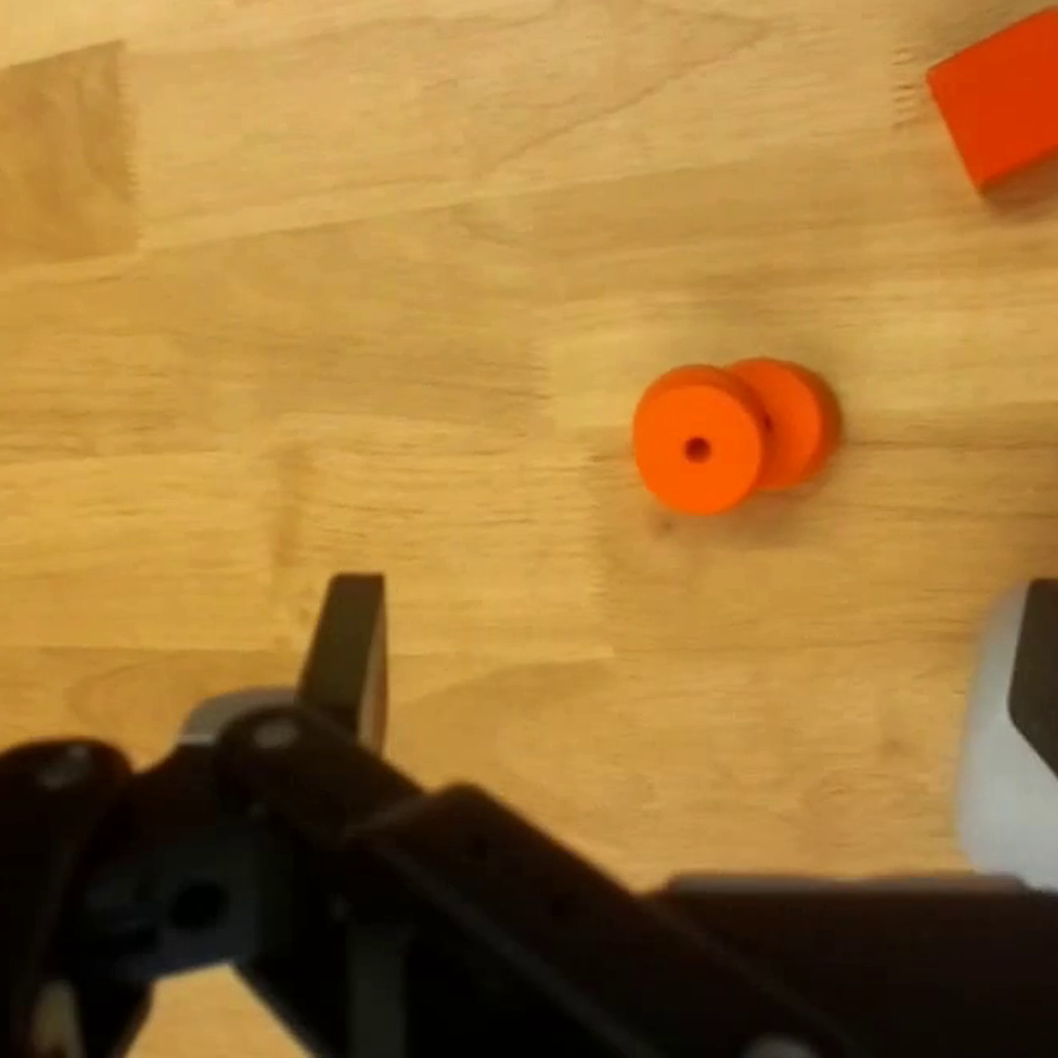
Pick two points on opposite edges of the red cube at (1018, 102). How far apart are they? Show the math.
Real span ≈ 3.4 cm
Edges: (989, 38), (1046, 161)
Span in the image = √((1046 − 989)² + (161 − 38)²) = 136 px
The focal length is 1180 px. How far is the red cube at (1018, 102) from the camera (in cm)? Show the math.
Distance = focal length × real span ÷ span in the image = 1180 × 3.4 ÷ 136 = 29.5 cm
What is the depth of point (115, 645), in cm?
47.2
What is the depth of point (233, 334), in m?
0.43
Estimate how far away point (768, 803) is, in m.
0.37
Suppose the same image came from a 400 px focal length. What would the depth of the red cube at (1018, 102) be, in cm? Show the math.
Distance = focal length × real span ÷ span in the image = 400 × 3.4 ÷ 136 = 10.0 cm
